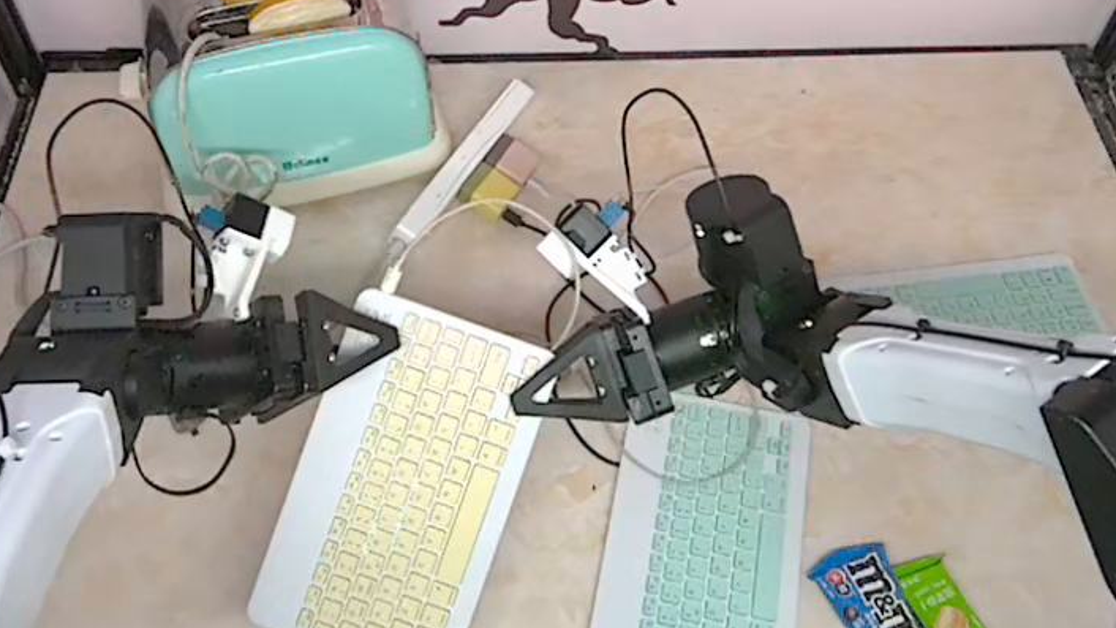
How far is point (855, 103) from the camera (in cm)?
119.9
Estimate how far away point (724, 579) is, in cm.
87.6
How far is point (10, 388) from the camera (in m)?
0.59
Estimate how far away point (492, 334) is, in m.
0.80
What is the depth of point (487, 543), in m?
0.80
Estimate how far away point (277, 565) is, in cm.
79.5
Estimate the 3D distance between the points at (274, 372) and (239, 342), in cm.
3.6
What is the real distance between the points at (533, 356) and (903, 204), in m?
0.50
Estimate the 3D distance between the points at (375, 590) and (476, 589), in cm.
7.0
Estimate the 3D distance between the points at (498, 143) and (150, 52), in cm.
33.3
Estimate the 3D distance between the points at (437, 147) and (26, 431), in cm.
59.7
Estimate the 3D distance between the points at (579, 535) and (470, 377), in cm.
19.7
